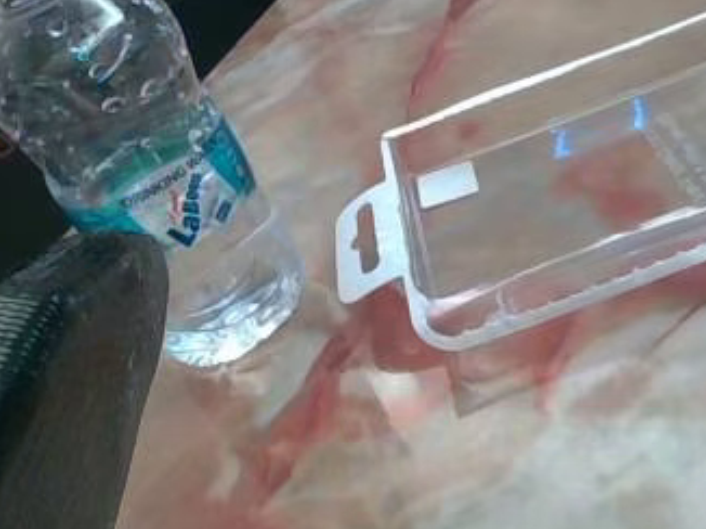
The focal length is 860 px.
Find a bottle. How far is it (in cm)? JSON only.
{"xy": [87, 79], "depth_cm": 20.4}
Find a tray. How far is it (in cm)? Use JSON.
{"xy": [579, 183], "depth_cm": 24.6}
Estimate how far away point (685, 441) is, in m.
0.169
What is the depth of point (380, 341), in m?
0.228
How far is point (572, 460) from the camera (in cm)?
17.5
